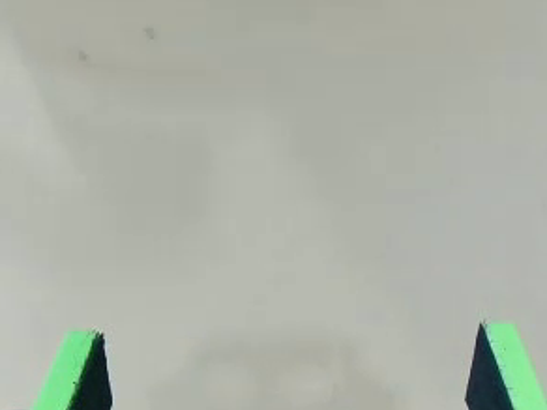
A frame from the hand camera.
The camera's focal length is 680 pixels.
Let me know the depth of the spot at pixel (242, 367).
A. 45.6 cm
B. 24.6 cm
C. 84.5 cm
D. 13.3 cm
A.
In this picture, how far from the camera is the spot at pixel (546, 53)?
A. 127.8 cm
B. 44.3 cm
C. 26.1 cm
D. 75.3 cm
B.
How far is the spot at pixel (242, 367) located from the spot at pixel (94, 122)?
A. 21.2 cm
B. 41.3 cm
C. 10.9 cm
A.
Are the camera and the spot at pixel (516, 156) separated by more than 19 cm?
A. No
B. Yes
B.
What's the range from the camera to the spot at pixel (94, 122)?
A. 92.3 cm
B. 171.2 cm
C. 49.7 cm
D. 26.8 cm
C.
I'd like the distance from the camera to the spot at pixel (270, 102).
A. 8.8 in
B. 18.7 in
B.
